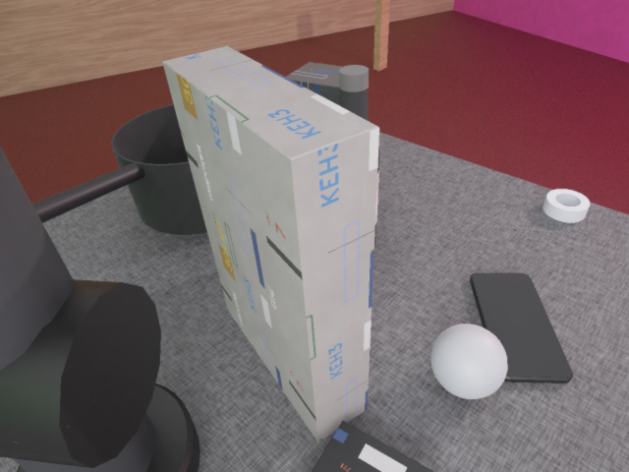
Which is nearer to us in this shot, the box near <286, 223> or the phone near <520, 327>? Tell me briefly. The box is nearer.
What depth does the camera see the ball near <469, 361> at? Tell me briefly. About 37.9 cm.
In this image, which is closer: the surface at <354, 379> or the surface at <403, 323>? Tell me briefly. The surface at <354, 379>, by the look of it.
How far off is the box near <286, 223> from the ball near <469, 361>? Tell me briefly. About 22.7 cm.
